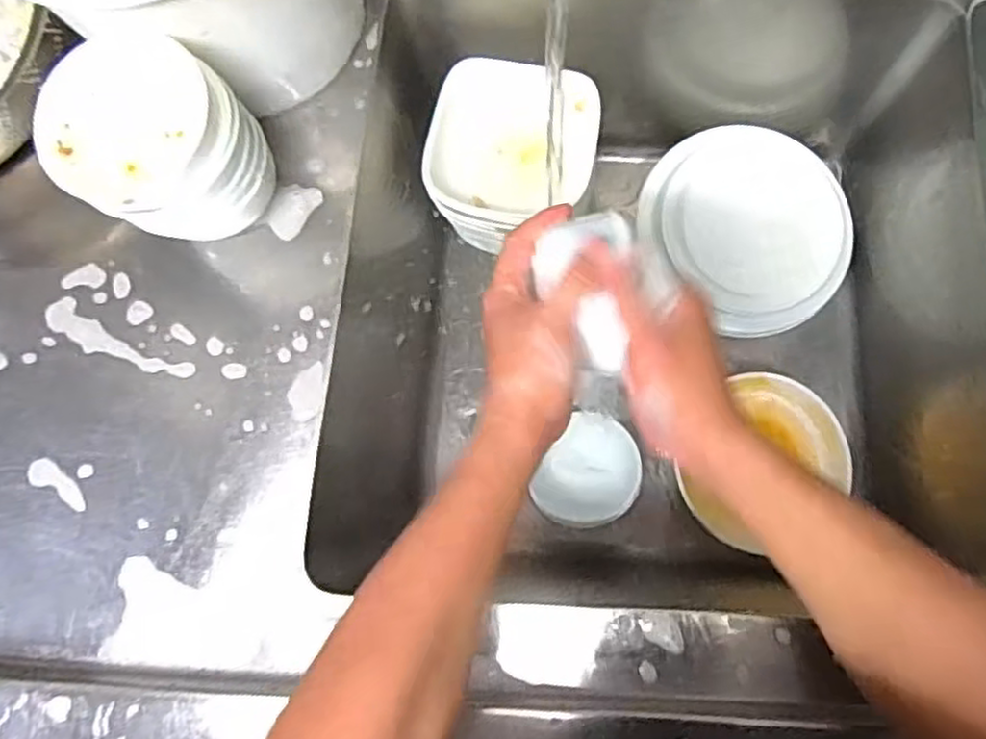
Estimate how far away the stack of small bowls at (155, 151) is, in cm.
47.8
